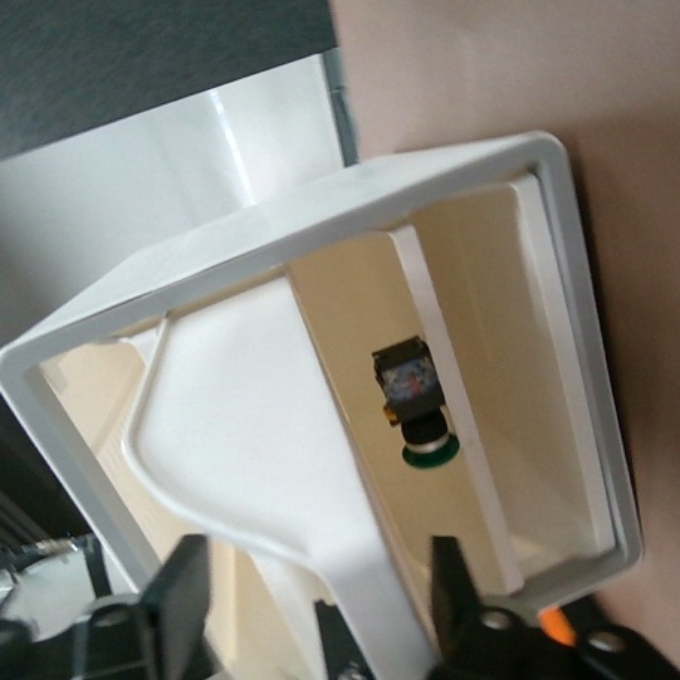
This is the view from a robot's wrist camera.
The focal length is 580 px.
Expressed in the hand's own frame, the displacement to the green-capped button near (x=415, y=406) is 1.9 inches right, 0.8 inches up and 7.6 inches forward.
